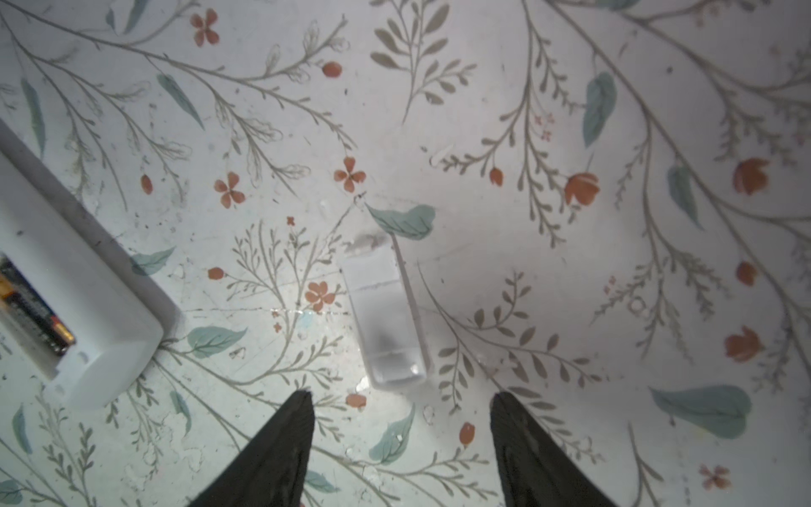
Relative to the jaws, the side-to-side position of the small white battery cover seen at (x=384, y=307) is 0.6 centimeters to the left.
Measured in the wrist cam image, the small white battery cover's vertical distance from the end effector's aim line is 1.3 centimeters up.
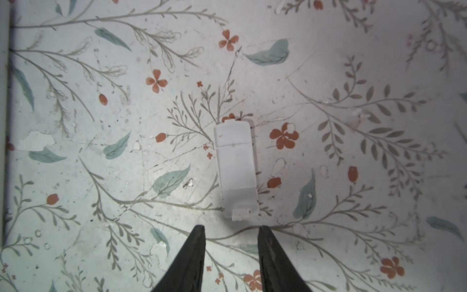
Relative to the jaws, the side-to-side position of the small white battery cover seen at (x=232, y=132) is 0.2 centimeters to the right.
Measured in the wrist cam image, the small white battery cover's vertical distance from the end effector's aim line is 4.4 centimeters up.
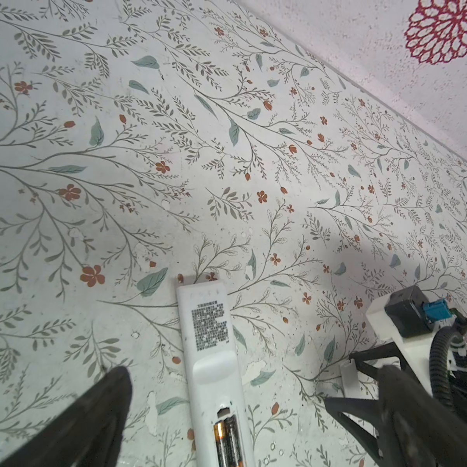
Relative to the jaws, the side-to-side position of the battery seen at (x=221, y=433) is 2.9 centimeters to the left.
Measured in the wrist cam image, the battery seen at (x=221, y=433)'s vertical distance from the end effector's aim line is 16.1 centimeters down.
